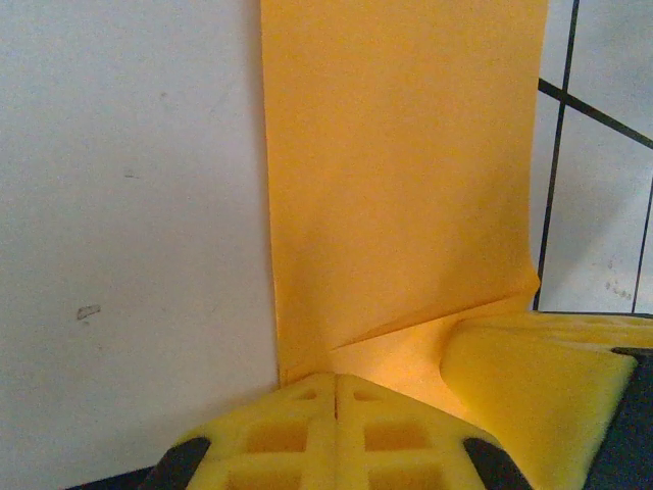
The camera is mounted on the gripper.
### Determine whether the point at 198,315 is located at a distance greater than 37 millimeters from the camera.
yep

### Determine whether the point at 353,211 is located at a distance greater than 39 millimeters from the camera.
yep

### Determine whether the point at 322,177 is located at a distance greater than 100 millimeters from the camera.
nope

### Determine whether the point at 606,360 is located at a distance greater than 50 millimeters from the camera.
yep

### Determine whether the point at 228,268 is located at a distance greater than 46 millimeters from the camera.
yep

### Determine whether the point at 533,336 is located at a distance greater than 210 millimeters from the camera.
nope

